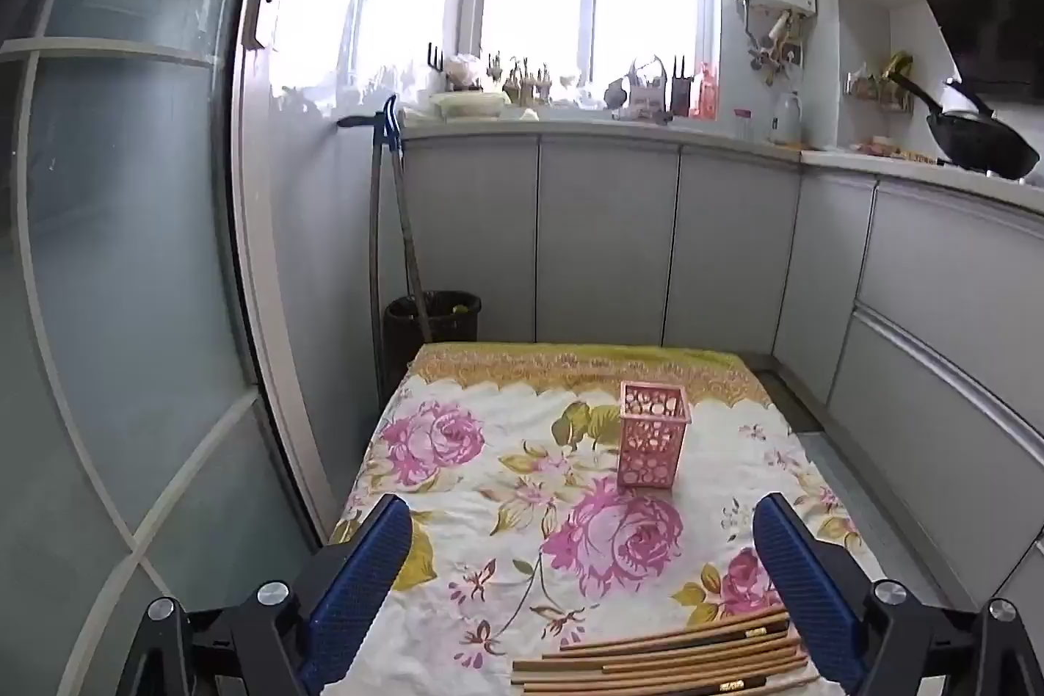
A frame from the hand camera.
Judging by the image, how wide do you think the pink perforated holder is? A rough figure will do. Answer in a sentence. It's about 7 cm across.
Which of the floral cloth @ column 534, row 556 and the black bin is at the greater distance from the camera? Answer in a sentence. I think the black bin.
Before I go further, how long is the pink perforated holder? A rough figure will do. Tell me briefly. Probably 12 cm.
